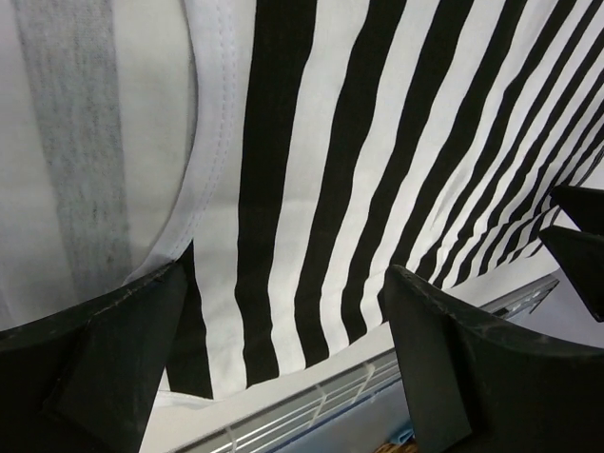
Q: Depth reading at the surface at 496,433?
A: 70 mm
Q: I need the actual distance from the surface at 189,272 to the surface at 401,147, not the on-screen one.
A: 116 mm
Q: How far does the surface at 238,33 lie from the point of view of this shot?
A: 107 mm
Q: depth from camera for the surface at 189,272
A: 154 mm
